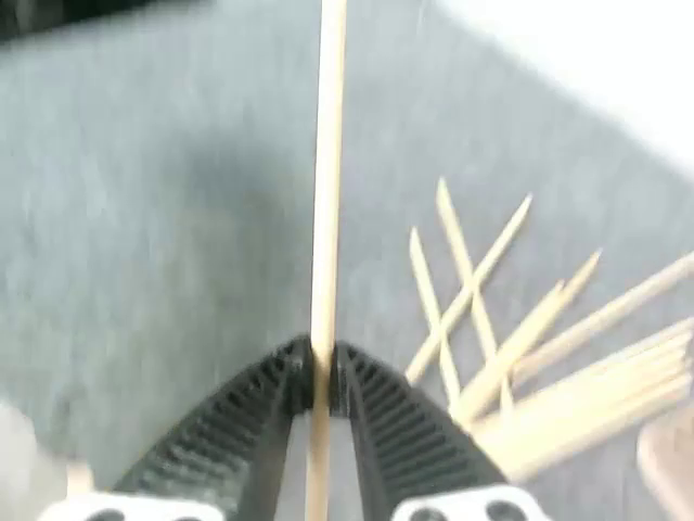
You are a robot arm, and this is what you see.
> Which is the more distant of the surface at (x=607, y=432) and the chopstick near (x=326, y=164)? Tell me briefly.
Farther: the surface at (x=607, y=432)
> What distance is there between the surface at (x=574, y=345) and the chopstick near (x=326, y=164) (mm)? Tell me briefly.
About 250 millimeters.
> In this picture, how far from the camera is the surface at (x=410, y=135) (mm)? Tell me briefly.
About 420 millimeters.
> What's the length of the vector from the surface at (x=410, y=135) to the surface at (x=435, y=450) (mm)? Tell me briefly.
360 millimeters or so.
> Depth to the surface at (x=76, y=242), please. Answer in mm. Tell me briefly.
That's 332 millimeters.
